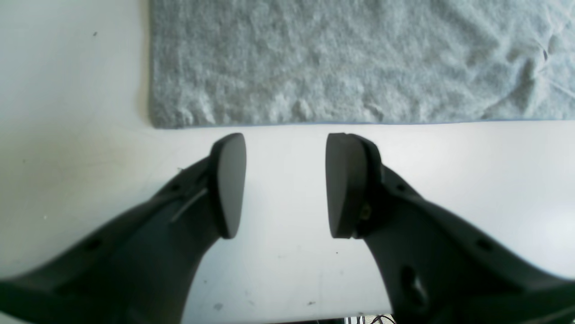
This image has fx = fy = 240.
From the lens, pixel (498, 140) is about 13.7 cm away.
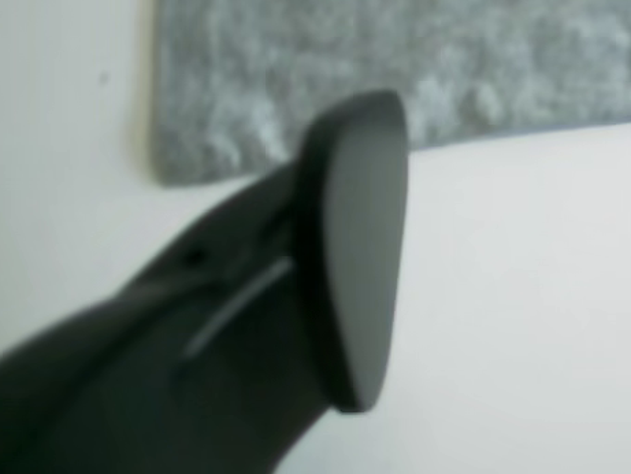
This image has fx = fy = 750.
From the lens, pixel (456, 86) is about 16.3 cm away.
